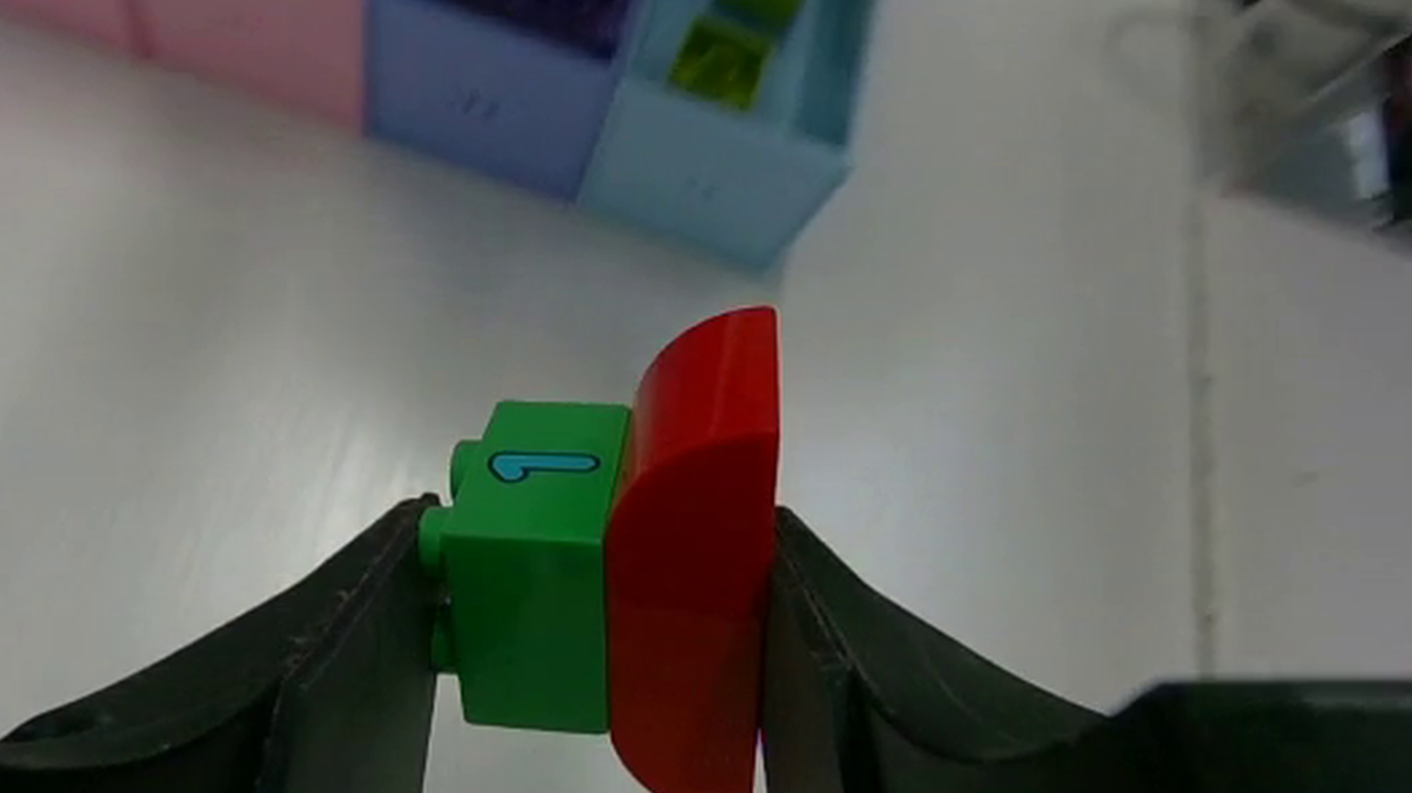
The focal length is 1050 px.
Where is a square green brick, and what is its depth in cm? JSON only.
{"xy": [526, 593], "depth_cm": 12.7}
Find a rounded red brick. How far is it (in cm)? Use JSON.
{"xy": [695, 561], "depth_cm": 12.2}
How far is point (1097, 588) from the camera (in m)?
0.37
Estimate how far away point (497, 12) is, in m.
0.36
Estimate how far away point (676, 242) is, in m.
0.37
